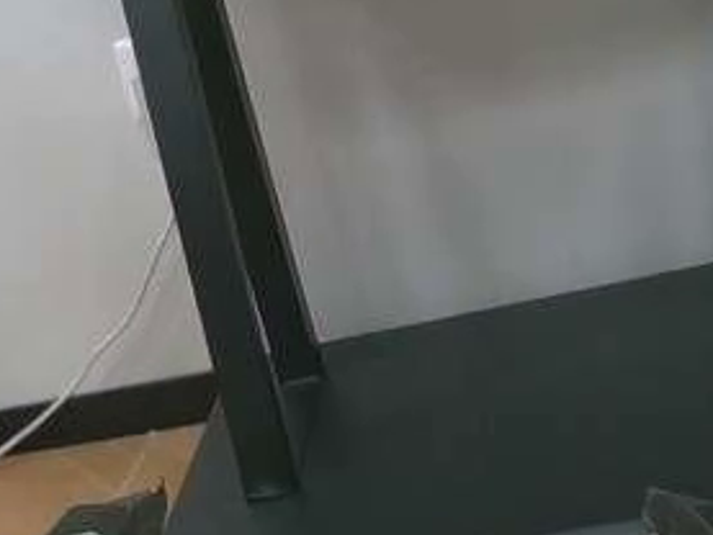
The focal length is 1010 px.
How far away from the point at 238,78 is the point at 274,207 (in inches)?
4.82

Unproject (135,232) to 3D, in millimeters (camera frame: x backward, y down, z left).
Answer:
(-1109, -37, 243)

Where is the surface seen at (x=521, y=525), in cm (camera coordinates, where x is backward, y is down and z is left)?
(-68.4, 17.7, -11.2)

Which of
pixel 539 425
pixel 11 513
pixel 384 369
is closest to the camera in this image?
pixel 539 425

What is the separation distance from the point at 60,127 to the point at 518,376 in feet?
1.810

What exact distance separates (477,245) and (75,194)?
439mm

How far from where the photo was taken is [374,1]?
3.289 feet

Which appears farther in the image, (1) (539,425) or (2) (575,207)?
(2) (575,207)

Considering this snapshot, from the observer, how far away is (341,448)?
2.781ft

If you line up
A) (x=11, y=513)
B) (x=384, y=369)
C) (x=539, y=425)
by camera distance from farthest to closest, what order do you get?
(x=11, y=513) > (x=384, y=369) > (x=539, y=425)

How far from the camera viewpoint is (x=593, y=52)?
39.36 inches

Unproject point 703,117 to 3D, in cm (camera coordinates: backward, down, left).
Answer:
(-101.0, -15.0, -34.8)

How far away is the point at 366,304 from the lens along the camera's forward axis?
1106mm

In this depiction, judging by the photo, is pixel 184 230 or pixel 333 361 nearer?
pixel 184 230

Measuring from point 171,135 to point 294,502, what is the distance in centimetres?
29.8

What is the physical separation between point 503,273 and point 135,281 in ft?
1.335

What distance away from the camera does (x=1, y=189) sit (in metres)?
1.107

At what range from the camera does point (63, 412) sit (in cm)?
118.2

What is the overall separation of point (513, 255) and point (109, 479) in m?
0.502

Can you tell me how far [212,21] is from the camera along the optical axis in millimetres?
879

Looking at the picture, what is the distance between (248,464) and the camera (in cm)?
79.3

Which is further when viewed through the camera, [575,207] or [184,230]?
[575,207]

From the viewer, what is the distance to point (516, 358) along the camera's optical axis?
3.060 feet
